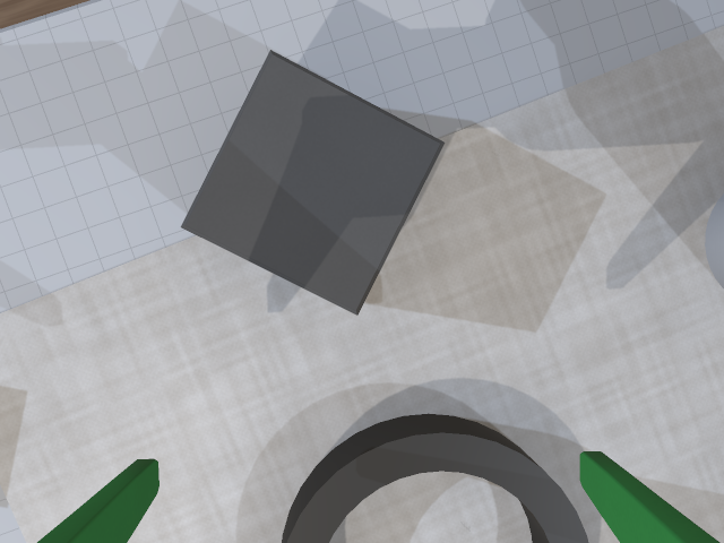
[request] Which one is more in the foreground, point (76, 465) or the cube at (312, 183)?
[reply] The cube at (312, 183).
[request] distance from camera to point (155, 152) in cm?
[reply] Approx. 22.6 centimetres.
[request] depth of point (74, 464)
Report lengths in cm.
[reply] Approx. 22.7 centimetres.
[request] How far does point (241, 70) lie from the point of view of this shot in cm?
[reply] Approx. 22.7 centimetres.
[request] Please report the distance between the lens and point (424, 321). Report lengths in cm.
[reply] Approx. 23.5 centimetres.
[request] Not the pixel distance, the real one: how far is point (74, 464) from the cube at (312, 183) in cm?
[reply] Approx. 12.9 centimetres.
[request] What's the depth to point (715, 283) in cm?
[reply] Approx. 24.2 centimetres.
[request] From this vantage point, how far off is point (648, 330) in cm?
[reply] Approx. 24.1 centimetres.
